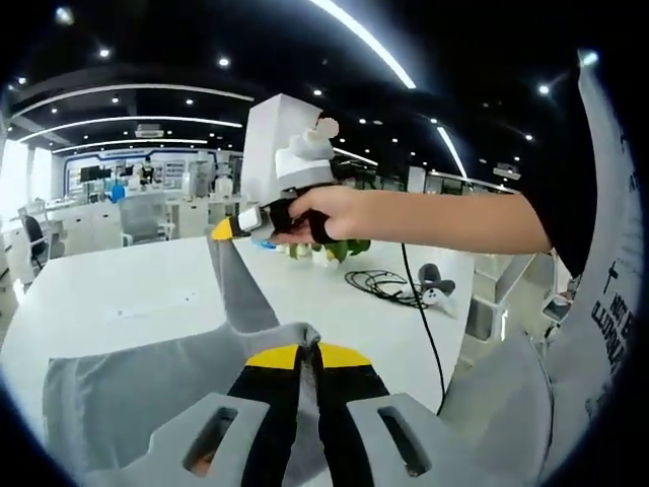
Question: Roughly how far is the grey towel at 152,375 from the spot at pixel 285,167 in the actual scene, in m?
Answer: I get 0.390 meters.

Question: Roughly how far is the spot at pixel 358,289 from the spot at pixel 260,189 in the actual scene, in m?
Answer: I get 3.066 meters.

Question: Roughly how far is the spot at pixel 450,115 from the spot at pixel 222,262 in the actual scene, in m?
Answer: I get 4.493 meters.

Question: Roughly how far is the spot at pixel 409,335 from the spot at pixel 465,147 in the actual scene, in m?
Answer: I get 5.404 meters.

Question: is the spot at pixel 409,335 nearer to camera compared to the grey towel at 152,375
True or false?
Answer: false

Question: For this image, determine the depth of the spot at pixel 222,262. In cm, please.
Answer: Maybe 28.0 centimeters.

